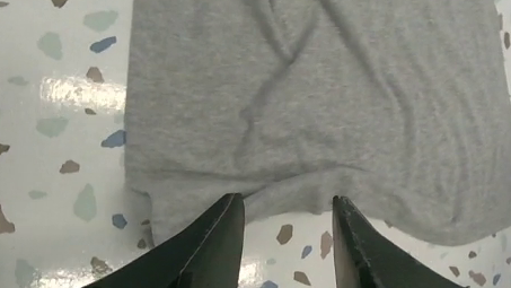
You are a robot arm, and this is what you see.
Input: From the tips of the fingers, how far is it to the cloth at x=317, y=60? Roughly is fine.
Output: My estimate: 22 centimetres.
